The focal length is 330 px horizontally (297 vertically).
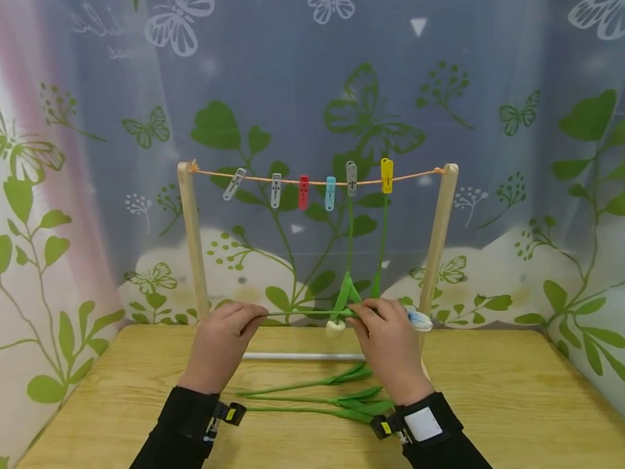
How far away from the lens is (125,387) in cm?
62.3

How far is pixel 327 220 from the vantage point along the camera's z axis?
0.619m

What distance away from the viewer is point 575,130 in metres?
0.527

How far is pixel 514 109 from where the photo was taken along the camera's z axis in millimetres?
516

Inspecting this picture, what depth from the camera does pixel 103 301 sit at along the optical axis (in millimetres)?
704

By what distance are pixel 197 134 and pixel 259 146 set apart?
10.3 centimetres

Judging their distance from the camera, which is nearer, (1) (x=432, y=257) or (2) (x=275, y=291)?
(1) (x=432, y=257)

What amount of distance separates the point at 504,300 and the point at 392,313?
1.276 ft

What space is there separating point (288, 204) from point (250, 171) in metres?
0.097

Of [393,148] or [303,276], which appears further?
[303,276]

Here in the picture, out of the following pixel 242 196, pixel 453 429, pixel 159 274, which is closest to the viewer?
pixel 453 429

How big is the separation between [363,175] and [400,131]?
97 mm

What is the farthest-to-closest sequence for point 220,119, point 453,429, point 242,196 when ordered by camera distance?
point 242,196, point 220,119, point 453,429

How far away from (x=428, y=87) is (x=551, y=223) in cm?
38.4

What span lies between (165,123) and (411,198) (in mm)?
452

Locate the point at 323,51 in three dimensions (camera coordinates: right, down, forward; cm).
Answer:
(1.6, -29.6, 47.7)

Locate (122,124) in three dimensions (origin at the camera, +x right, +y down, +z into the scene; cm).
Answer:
(-32.2, -20.7, 54.9)

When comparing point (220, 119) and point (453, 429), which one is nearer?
point (453, 429)

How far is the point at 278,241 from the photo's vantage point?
2.122 ft

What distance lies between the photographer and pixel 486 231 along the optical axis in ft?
2.059

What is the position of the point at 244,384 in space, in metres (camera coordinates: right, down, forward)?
(-0.131, 0.322, 0.632)

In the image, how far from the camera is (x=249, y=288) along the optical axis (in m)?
0.730

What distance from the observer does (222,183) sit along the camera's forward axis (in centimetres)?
58.2
